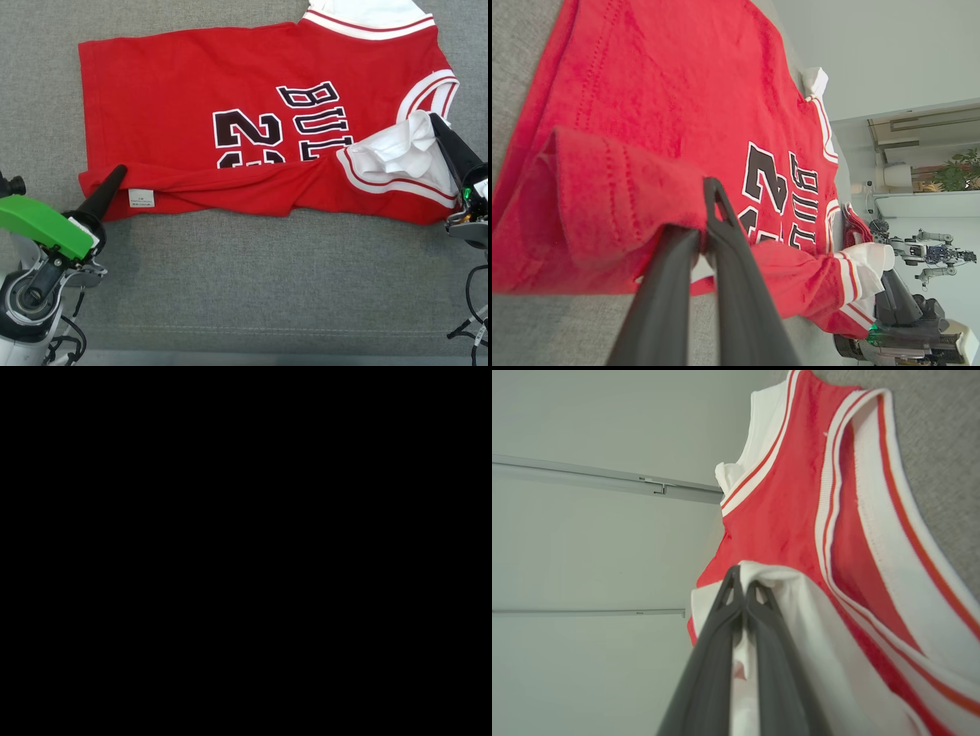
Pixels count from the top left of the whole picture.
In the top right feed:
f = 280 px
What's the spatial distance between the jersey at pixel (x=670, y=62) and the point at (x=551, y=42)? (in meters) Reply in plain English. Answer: I'd say 0.06m.
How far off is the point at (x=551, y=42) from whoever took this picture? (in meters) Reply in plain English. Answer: I'd estimate 0.09m.
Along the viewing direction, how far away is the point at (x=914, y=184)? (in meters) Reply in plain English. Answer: 3.80m or so.
